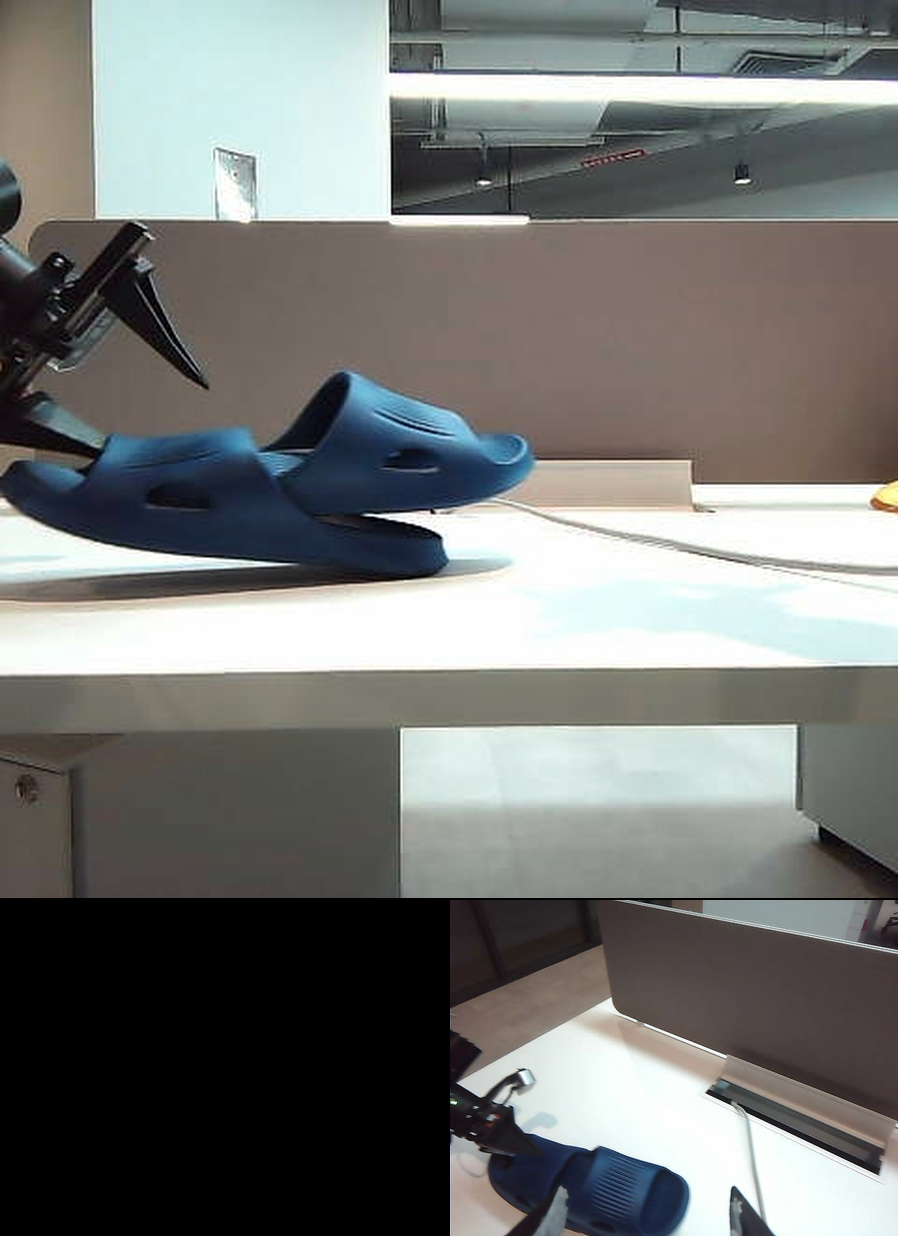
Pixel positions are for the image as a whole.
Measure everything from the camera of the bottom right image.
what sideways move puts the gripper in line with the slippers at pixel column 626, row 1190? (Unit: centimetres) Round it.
7 cm to the left
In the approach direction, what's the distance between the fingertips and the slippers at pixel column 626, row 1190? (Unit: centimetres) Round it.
23 cm
